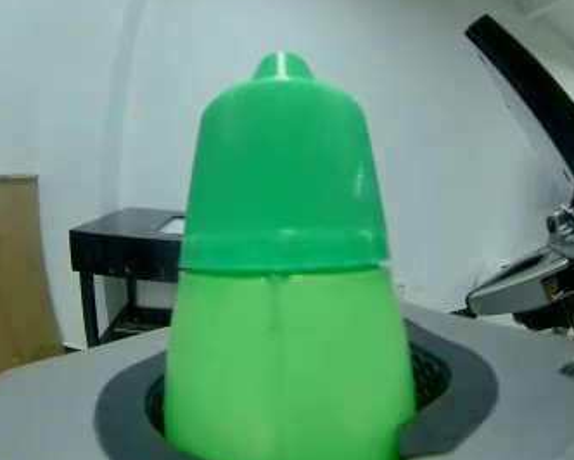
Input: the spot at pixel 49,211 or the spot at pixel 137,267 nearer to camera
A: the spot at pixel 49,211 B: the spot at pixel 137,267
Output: B
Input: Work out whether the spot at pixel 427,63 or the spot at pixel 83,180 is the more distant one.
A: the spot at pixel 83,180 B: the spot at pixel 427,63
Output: B
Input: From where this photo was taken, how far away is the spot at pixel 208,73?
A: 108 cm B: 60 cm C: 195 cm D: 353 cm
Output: A
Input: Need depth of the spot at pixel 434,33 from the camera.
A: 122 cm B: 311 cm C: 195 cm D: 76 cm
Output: A
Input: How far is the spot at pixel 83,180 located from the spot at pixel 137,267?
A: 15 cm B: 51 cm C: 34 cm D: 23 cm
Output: B
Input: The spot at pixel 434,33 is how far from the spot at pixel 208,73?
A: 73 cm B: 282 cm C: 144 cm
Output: C
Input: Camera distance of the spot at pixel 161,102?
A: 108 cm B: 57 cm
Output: A
